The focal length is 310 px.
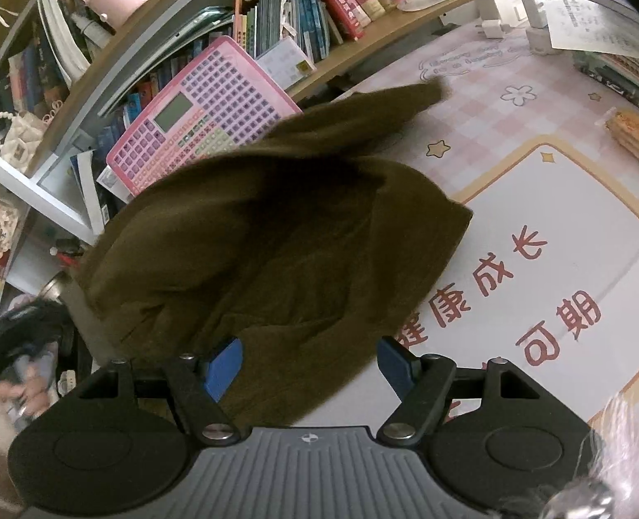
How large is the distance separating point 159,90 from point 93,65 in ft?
0.471

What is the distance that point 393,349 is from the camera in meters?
0.113

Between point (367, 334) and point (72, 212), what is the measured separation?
1.915 ft

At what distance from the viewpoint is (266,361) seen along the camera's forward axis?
0.241 meters

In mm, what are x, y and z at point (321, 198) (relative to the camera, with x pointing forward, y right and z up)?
(302, 2, 61)

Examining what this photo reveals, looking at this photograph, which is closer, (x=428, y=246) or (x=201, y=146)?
(x=428, y=246)

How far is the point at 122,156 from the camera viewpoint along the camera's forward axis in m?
0.440

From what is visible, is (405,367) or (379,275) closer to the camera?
(405,367)

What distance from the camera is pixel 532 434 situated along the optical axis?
0.047 m

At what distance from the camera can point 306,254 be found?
0.281 metres

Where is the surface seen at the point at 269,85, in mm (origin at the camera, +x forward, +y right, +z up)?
(424, -75, 272)

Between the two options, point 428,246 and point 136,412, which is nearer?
point 136,412

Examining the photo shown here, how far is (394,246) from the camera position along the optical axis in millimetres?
222

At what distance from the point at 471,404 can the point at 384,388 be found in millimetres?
61

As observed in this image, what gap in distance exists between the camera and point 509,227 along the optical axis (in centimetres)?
19.5

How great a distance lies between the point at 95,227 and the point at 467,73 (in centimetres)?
65.4

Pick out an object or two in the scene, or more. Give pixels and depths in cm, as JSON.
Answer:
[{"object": "white mat", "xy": [565, 224], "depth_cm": 16.8}, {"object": "bookshelf", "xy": [297, 18], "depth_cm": 41.1}, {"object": "table", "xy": [503, 117], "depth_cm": 24.4}]

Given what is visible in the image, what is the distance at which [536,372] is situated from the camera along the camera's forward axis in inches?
5.52
